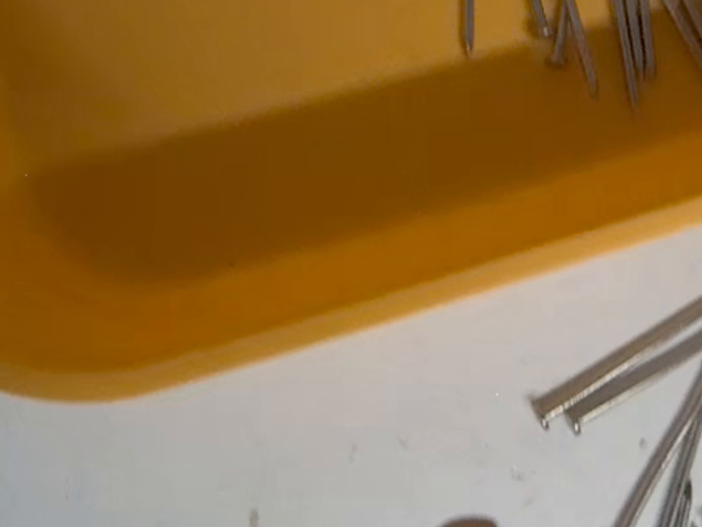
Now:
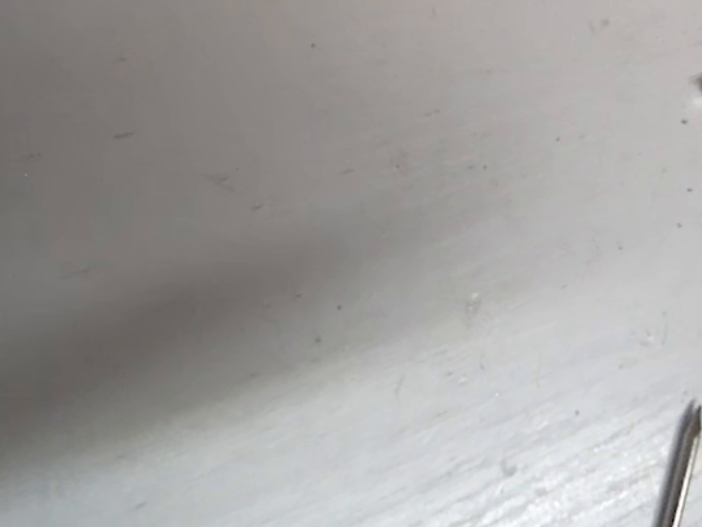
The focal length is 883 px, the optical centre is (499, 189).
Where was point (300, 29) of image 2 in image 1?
out of view
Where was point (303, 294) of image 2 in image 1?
out of view
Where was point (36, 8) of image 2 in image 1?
out of view
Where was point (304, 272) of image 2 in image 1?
out of view
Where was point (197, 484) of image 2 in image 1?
out of view
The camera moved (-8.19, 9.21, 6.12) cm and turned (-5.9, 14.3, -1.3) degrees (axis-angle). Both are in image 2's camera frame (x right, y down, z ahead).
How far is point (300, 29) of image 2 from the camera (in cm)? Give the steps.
Same point in image 1: out of view, so can't triangulate
Estimated depth ≈ 15.4 cm
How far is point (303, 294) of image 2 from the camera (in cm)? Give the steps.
Same point in image 1: out of view, so can't triangulate
Estimated depth ≈ 15.5 cm
